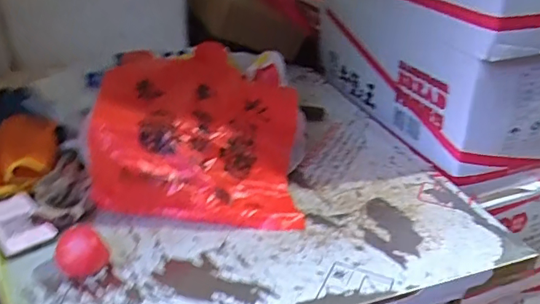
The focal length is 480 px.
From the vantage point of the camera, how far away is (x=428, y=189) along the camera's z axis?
29.49 inches

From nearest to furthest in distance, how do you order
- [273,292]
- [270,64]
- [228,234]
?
[273,292]
[228,234]
[270,64]

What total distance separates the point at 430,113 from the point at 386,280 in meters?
0.300

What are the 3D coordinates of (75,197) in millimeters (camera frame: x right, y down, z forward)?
(-292, 68, 726)

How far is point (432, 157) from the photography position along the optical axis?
79.7 cm

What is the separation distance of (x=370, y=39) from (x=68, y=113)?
520 mm

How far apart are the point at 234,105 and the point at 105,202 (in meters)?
0.241

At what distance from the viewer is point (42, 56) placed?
1.086 metres

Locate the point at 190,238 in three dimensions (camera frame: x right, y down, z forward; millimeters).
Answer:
(-113, 123, 681)

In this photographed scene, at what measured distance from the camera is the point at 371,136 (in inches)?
32.89

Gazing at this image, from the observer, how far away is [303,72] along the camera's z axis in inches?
36.53

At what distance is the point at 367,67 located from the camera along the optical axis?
86.3cm

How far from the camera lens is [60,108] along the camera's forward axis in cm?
80.5

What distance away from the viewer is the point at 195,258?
651 millimetres

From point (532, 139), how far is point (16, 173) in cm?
83.7

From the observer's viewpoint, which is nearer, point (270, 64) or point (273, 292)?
point (273, 292)

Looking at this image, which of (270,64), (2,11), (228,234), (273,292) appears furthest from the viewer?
(2,11)

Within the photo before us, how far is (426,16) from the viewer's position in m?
0.664

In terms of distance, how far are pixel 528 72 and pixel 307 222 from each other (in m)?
0.389

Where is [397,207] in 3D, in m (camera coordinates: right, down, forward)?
(0.195, 0.085, 0.724)

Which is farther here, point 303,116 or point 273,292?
point 303,116

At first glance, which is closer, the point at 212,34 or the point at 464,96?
the point at 464,96

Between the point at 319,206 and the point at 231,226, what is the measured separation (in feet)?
0.458
